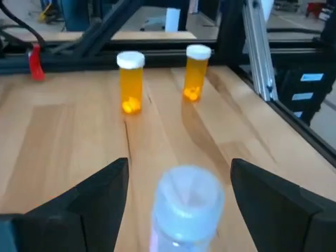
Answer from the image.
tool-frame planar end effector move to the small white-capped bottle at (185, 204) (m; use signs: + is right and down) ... 0.00, 0.01
